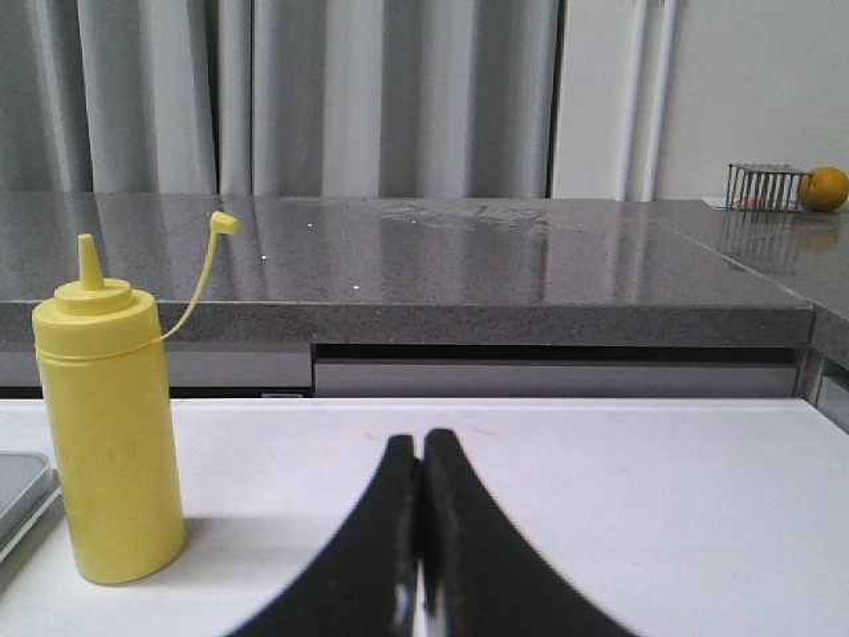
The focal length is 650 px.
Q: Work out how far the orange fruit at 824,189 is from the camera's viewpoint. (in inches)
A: Roughly 41.0 in
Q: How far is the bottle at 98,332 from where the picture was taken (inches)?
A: Roughly 12.6 in
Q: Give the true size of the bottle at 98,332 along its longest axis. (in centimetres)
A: Roughly 19.0 cm
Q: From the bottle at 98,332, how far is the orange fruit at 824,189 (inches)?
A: Roughly 43.0 in
